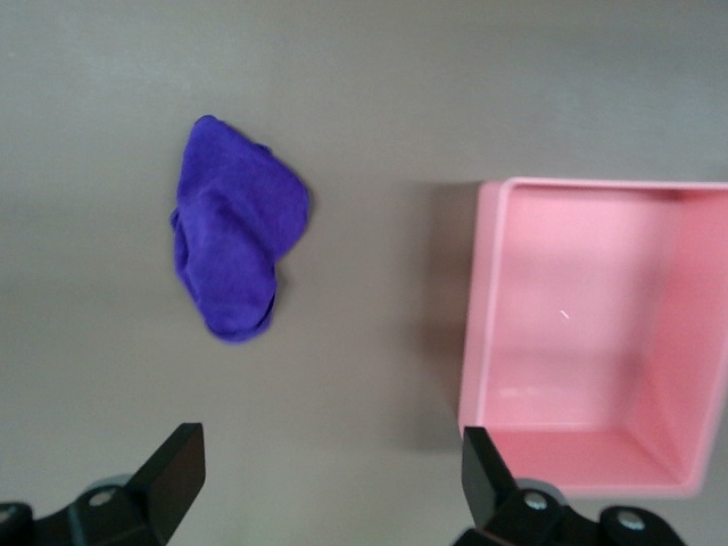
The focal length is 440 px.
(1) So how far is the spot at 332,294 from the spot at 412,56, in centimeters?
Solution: 25.7 cm
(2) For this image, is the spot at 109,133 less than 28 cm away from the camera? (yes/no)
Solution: no
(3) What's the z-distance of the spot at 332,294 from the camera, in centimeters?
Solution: 49.4 cm
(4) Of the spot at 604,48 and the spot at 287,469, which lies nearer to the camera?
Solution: the spot at 604,48
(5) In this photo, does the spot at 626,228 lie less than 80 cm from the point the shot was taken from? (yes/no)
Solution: yes
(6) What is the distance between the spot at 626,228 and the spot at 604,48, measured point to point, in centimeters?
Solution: 18.7 cm
